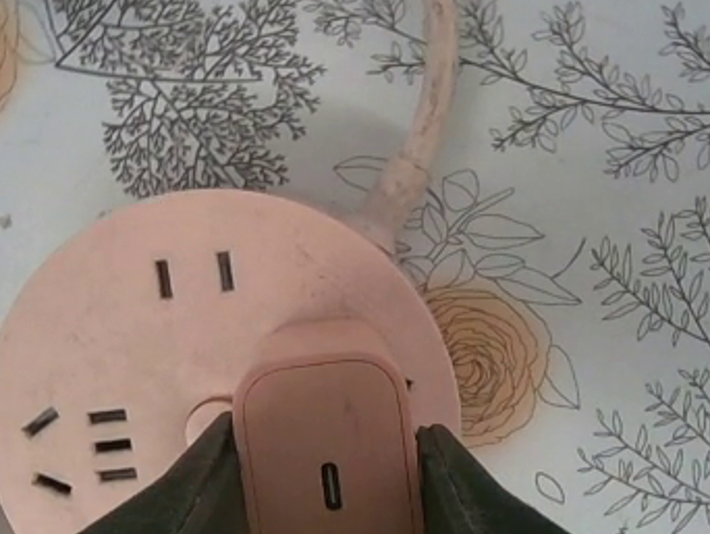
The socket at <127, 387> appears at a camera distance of 16.6 cm.
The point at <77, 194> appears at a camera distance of 20.1 cm.
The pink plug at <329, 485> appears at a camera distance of 12.3 cm.
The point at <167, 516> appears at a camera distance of 9.4 cm.
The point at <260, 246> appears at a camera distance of 16.4 cm.
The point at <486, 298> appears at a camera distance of 19.2 cm.
